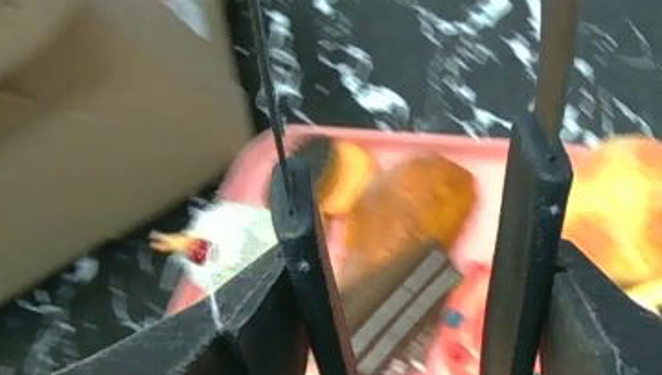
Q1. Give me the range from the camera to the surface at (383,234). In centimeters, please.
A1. About 37.4 centimeters.

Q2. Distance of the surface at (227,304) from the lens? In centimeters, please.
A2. About 10.8 centimeters.

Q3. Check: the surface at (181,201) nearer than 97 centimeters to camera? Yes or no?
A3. Yes.

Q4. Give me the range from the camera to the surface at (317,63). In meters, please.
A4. About 0.493 meters.

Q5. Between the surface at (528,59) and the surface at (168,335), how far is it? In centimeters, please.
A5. About 34.2 centimeters.

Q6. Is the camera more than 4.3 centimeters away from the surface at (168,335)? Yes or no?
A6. Yes.

